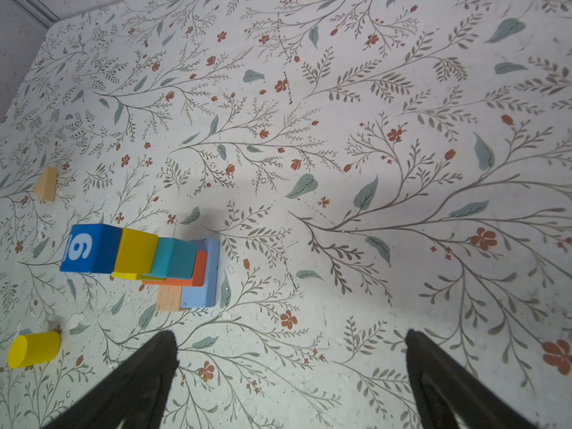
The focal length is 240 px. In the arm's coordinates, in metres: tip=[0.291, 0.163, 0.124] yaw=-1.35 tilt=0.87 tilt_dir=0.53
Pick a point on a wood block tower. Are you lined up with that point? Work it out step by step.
Wood block tower: pixel (158, 256)
Where the gripper would land if lowered straight down: (335, 322)
Offset right in the picture ≈ -0.129 m
Offset up in the picture ≈ 0.048 m
Picture right, in the arm's axes = (cos(yaw), sin(yaw)) = (cos(-1.35), sin(-1.35)) = (0.219, -0.976)
Picture up, in the arm's axes = (-sin(yaw), cos(yaw)) = (0.976, 0.219)
Move = offset right × picture right + offset up × picture up = -0.129 × (0.219, -0.976) + 0.048 × (0.976, 0.219) = (0.019, 0.136) m
Target = tip + move = (0.291, 0.163) + (0.019, 0.136) = (0.310, 0.299) m
Distance to move = √(0.019² + 0.136²) = 0.137 m
Lined up (within 0.02 m)? 0.137 ≥ 0.02, so no
